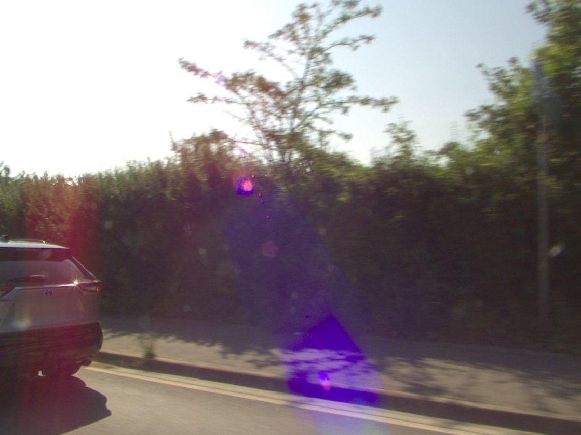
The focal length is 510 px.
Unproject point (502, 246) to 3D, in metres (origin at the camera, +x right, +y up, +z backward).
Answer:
(3.08, -0.41, -7.47)

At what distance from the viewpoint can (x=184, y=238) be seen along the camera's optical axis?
33.6ft

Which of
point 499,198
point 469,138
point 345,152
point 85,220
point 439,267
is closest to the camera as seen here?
point 499,198

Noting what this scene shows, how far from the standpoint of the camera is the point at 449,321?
7.42 metres

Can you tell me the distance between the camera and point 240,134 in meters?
12.0

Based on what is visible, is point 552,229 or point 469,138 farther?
point 469,138

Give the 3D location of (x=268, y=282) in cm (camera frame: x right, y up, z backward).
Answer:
(-41, -118, -955)

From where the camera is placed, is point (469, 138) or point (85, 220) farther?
point (85, 220)

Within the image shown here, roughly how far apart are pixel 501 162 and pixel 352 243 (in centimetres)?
254

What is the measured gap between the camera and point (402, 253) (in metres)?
8.03

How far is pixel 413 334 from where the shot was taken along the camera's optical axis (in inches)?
291

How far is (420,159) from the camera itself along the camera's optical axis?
28.9 ft

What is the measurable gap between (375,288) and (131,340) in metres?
4.29

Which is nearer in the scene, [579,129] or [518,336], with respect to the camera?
[518,336]

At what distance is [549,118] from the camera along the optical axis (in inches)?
266

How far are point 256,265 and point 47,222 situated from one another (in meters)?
6.68

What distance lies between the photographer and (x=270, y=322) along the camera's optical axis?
8394mm

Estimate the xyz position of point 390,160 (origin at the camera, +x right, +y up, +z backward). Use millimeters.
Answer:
(1666, 905, -8618)

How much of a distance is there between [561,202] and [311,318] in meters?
4.02

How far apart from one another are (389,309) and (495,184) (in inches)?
91.3

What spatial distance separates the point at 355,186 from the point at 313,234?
1051mm

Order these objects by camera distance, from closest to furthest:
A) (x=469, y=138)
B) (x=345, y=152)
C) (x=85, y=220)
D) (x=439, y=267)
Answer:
(x=439, y=267), (x=469, y=138), (x=345, y=152), (x=85, y=220)

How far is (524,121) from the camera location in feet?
26.3
